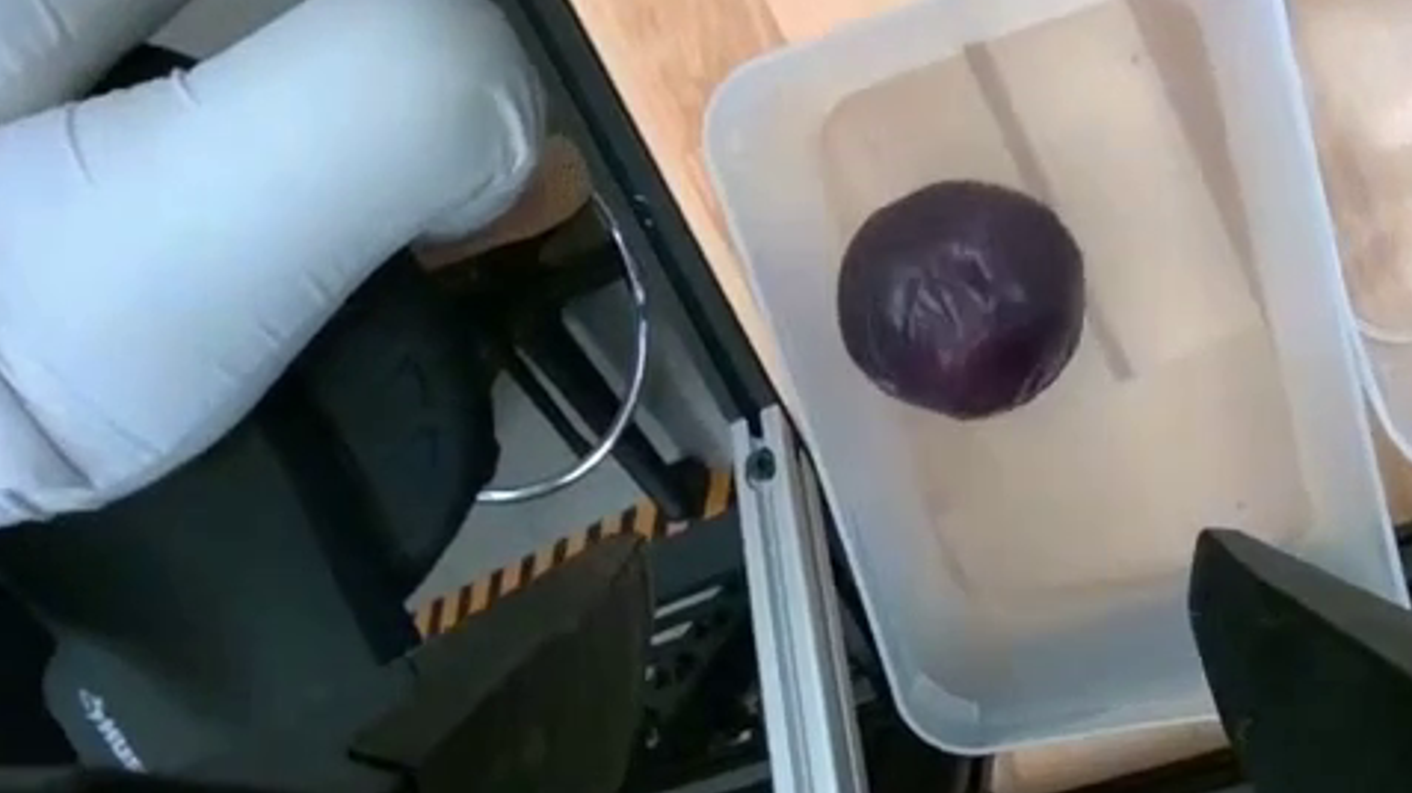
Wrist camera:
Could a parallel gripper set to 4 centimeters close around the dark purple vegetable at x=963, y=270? no
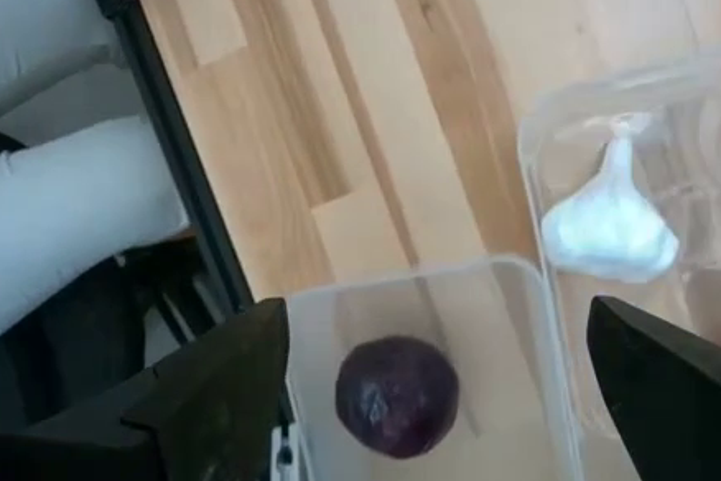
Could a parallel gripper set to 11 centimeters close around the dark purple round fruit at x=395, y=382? yes
